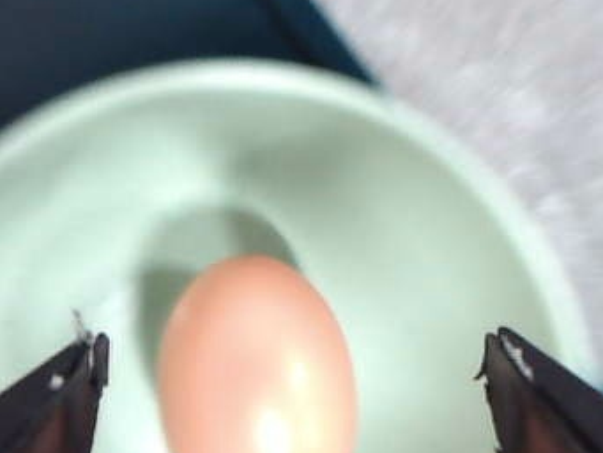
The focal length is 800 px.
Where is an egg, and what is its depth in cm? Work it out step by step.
Position in the image: (255, 363)
Endpoints: (161, 418), (354, 379)
Size in pixels = √((354 − 161)² + (418 − 379)²) = 197 px
Actual size ≈ 4.4 cm
Distance from the camera = focal length × actual size ÷ size in pixels = 800 × 4.4 ÷ 197 = 17.9 cm
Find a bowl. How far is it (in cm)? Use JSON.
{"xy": [152, 174], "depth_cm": 17.9}
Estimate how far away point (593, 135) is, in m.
0.23
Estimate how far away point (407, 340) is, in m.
0.19
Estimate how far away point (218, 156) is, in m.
0.18
